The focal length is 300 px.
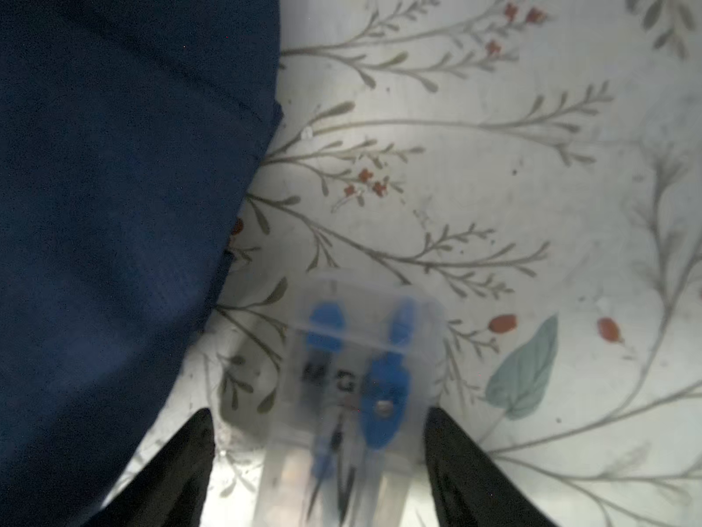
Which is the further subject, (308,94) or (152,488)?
(308,94)

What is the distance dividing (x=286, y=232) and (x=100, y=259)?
0.051m

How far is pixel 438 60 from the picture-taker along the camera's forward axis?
8.9 cm

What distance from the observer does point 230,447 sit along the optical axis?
100 mm

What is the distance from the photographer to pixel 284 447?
0.324 ft

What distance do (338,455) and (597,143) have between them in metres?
0.118

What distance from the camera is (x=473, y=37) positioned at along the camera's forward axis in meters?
0.088

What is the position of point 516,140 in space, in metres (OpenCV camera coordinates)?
(0.048, -0.034, 0.091)

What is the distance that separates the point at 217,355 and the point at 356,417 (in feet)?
0.162

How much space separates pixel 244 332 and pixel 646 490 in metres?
0.134

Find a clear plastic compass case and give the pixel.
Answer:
(366, 355)

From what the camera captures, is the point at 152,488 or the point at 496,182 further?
the point at 496,182

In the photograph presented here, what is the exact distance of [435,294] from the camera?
3.77 inches

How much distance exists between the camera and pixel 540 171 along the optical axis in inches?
3.65

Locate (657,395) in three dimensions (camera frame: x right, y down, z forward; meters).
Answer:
(0.092, 0.037, 0.100)

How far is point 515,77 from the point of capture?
0.294 ft

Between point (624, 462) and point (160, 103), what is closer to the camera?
point (160, 103)

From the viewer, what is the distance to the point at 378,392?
9.6cm
